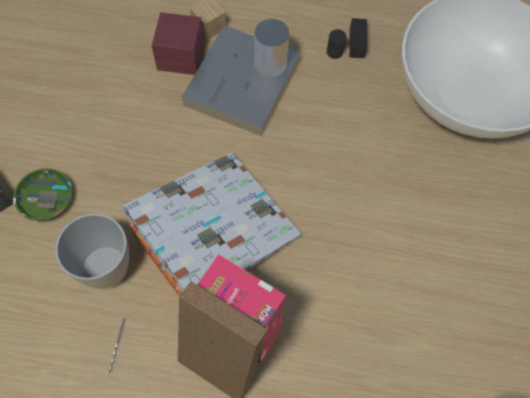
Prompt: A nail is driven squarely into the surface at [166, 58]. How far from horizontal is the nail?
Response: 0 degrees

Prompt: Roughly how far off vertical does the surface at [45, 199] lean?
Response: 90 degrees

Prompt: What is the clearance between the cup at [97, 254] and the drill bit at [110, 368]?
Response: 0.035 m

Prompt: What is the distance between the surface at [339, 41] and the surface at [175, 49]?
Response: 0.200 m

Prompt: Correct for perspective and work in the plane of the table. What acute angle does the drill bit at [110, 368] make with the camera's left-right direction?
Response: 80 degrees

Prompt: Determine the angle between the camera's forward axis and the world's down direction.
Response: 25 degrees

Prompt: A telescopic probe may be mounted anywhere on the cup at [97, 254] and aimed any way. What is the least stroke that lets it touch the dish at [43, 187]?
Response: 0.050 m

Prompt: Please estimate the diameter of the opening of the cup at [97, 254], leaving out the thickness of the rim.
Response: 0.065 m

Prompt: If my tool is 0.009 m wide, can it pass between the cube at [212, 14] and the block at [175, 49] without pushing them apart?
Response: no

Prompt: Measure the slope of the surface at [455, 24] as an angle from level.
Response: 55 degrees

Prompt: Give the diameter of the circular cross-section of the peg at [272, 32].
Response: 0.040 m

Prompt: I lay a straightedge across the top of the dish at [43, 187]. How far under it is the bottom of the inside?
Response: 0.011 m

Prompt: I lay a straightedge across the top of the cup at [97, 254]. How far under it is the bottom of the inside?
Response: 0.064 m

